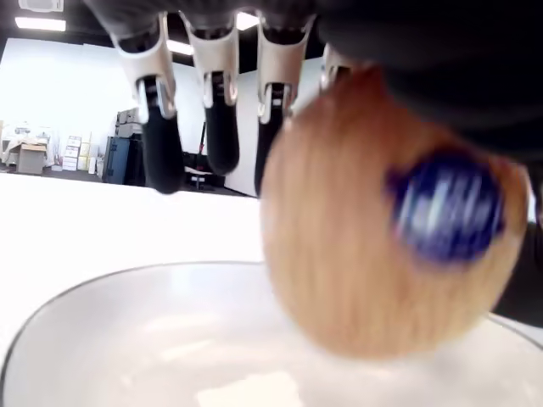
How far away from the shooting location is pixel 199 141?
562.5 cm
